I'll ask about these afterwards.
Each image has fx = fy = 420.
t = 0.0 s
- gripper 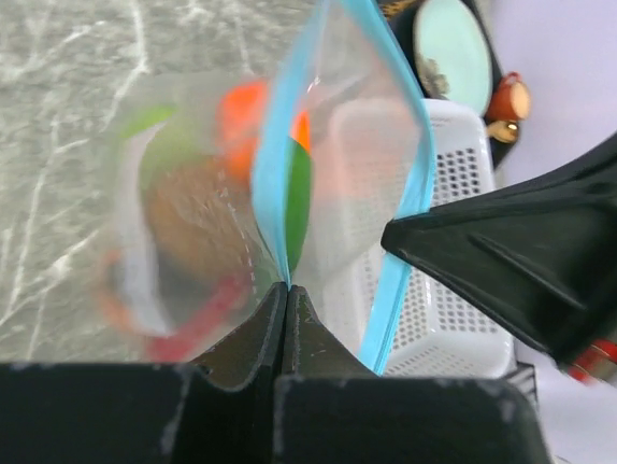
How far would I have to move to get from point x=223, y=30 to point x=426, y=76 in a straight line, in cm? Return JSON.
{"answer_cm": 31.6}
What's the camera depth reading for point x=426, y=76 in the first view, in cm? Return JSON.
{"answer_cm": 62.0}
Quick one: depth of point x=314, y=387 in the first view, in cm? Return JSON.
{"answer_cm": 3.2}
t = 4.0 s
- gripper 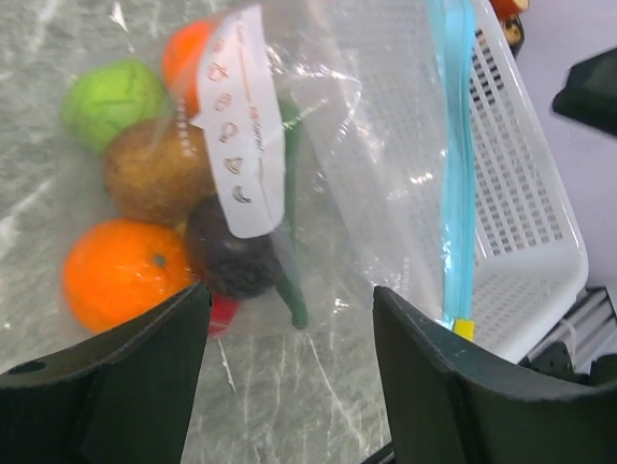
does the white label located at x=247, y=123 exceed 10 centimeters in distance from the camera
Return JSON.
{"answer": true}
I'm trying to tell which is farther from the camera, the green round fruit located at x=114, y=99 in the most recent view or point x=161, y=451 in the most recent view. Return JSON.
{"answer": "green round fruit located at x=114, y=99 in the most recent view"}
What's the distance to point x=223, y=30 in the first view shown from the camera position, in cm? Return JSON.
{"answer_cm": 44.3}
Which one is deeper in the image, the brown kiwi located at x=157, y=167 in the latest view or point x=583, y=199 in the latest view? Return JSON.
{"answer": "point x=583, y=199 in the latest view"}
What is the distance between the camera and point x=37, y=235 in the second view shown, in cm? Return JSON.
{"answer_cm": 27.1}
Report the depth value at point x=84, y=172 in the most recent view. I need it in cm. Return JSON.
{"answer_cm": 29.6}
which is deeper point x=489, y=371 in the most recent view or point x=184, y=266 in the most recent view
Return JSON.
{"answer": "point x=184, y=266 in the most recent view"}
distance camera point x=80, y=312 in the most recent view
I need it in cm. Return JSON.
{"answer_cm": 23.4}
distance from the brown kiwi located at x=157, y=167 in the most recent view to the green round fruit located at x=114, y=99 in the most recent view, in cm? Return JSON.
{"answer_cm": 6.4}
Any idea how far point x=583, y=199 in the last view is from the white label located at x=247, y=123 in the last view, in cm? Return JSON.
{"answer_cm": 67.7}
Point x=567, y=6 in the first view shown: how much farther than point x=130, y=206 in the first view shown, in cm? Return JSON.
{"answer_cm": 33.2}
